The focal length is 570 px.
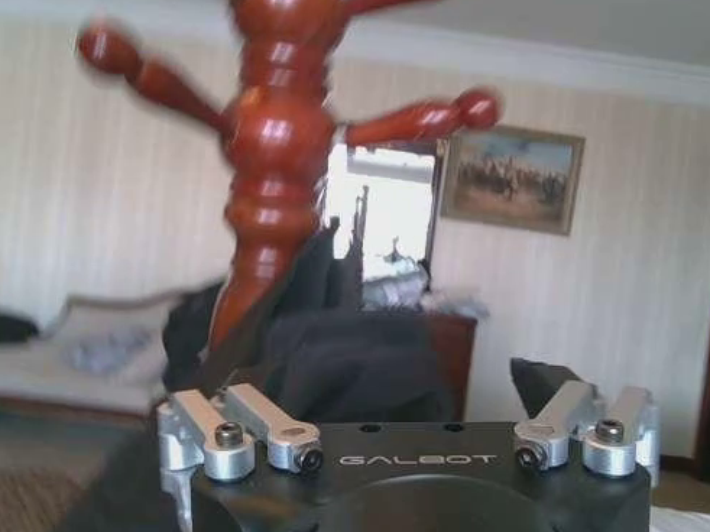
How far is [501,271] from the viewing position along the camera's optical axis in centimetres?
347.2

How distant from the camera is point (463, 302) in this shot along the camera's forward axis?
3.01 meters

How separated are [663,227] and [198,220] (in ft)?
9.31

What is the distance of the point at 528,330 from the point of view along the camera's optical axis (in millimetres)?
3489

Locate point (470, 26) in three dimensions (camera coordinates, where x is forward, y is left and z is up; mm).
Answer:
(3199, -664, 1372)

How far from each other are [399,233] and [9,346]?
2.25 metres

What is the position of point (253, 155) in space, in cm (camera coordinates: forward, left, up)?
(38.5, 6.8, 7.5)

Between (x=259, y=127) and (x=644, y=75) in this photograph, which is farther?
(x=644, y=75)

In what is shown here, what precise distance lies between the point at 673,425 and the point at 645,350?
501 millimetres

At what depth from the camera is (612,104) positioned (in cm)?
341.9

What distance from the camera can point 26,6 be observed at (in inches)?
132.67

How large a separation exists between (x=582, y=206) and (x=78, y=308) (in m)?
3.08

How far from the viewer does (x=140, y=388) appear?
2755mm

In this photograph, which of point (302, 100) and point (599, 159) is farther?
point (599, 159)

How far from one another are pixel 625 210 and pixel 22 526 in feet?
11.24

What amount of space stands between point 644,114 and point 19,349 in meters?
3.86

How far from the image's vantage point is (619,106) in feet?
11.22

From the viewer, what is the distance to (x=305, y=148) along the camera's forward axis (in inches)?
15.24

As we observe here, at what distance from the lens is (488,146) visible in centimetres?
342.7

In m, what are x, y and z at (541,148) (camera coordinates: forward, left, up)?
(3.428, -1.140, 0.719)
